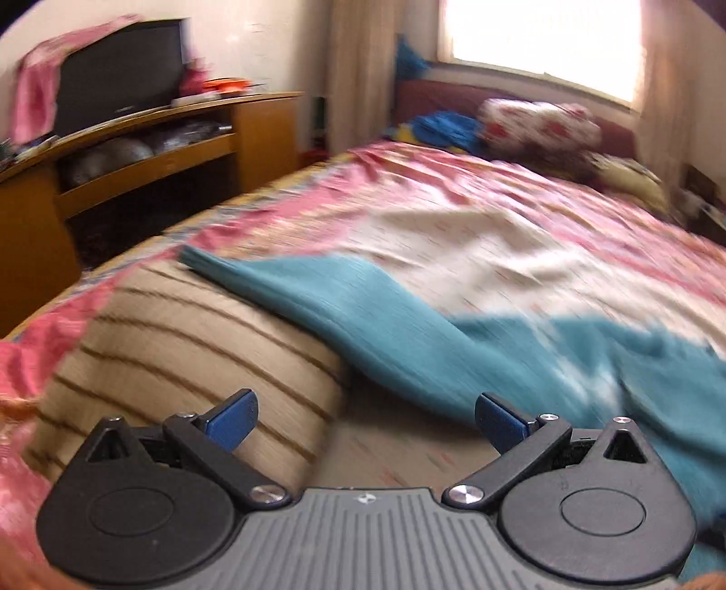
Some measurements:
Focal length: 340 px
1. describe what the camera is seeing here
A gripper is over a bed with a teal long-sleeved garment and a tan striped item laid out on patterned bedding, with a desk, a dark screen and a bright window behind.
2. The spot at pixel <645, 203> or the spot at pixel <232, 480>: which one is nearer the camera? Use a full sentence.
From the camera's viewpoint, the closer of the spot at pixel <645, 203> and the spot at pixel <232, 480> is the spot at pixel <232, 480>.
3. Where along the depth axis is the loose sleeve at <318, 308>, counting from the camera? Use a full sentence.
The camera depth at the loose sleeve at <318, 308> is 20.9 centimetres.
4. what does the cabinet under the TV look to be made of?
It looks like wood or a wood-look board.
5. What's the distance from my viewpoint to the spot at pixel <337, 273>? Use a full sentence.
In this image, the depth of the spot at pixel <337, 273> is roughly 25.7 centimetres.
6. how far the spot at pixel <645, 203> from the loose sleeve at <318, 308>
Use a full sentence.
distance from the spot at pixel <645, 203> to the loose sleeve at <318, 308> is roughly 172.2 centimetres
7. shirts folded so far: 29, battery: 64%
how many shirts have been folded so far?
29 shirts
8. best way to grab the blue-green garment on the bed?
Pinch a fabric fold gently
